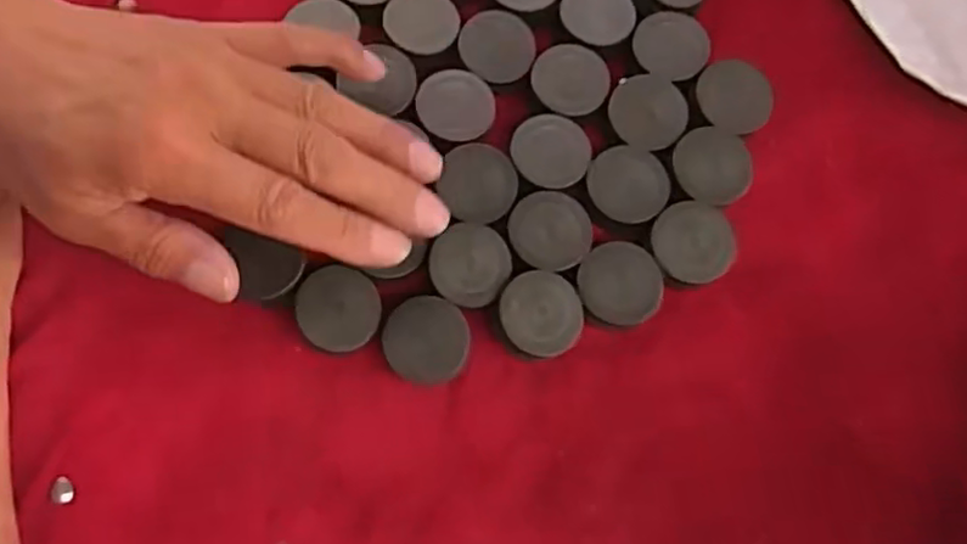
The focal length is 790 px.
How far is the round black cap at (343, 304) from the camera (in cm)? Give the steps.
Edges: (336, 264), (336, 354)
Physical size ≈ 3.5 cm
Apparent size = 354 - 264 = 90 px
Depth = focal length * physical size / apparent size = 790 * 3.5 / 90 = 30.7 cm
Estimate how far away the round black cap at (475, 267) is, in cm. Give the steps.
Edges: (469, 224), (469, 309)
Physical size ≈ 3.3 cm
Apparent size = 309 - 224 = 85 px
Depth = focal length * physical size / apparent size = 790 * 3.3 / 85 = 30.7 cm
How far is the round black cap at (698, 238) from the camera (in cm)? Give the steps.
Edges: (649, 243), (737, 243)
Physical size ≈ 3.6 cm
Apparent size = 737 - 649 = 88 px
Depth = focal length * physical size / apparent size = 790 * 3.6 / 88 = 32.3 cm
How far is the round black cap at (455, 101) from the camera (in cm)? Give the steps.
Edges: (414, 106), (496, 106)
Physical size ≈ 3.4 cm
Apparent size = 496 - 414 = 82 px
Depth = focal length * physical size / apparent size = 790 * 3.4 / 82 = 32.8 cm
